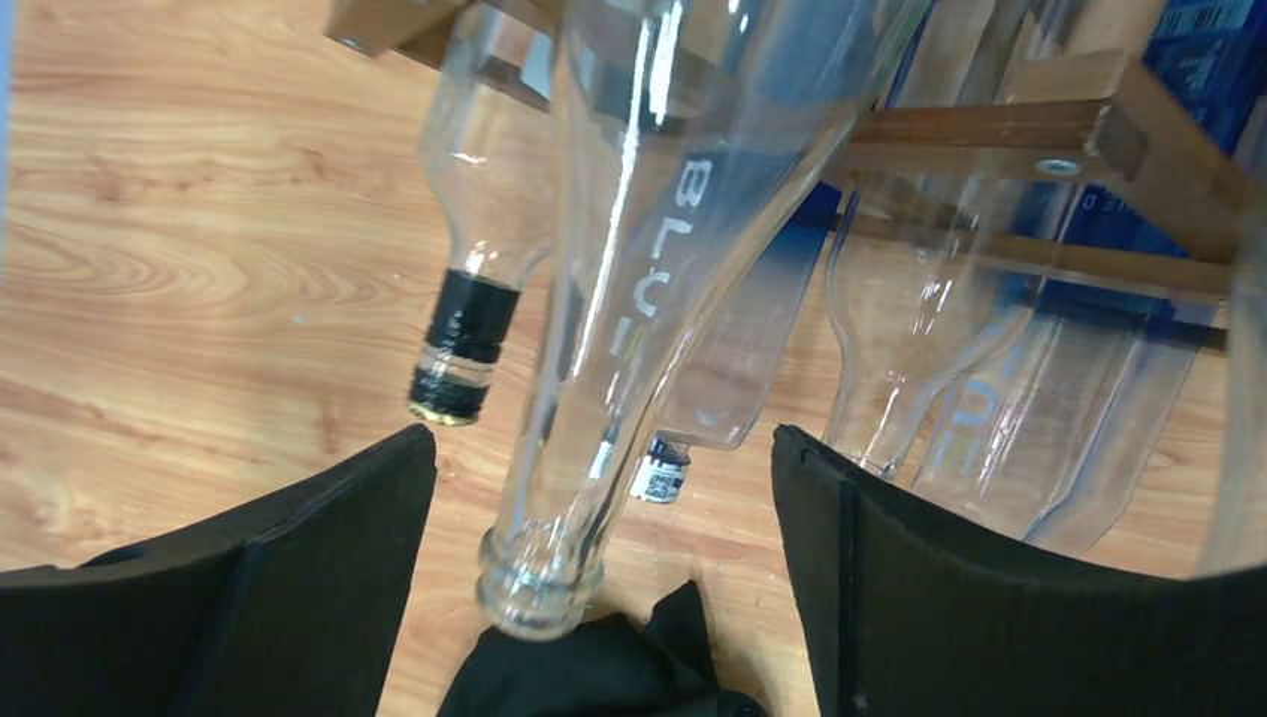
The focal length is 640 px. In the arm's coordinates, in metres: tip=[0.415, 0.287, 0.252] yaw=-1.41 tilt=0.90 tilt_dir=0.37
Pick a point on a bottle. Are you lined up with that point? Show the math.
Bottle: at (486, 150)
Going straight down, the gripper lands at: (604, 437)
Gap right in the picture ≈ -0.055 m
Gap up in the picture ≈ 0.087 m
Picture right, in the arm's axes = (cos(yaw), sin(yaw)) = (cos(-1.41), sin(-1.41)) = (0.160, -0.987)
Picture up, in the arm's axes = (-sin(yaw), cos(yaw)) = (0.987, 0.160)
Move = gap right × picture right + gap up × picture up = -0.055 × (0.160, -0.987) + 0.087 × (0.987, 0.160) = (0.077, 0.068) m
New position = tip + move = (0.415, 0.287) + (0.077, 0.068) = (0.492, 0.355) m
Distance to move = √(0.077² + 0.068²) = 0.103 m
Lined up (within 0.02 m)? 0.103 ≥ 0.02, so no
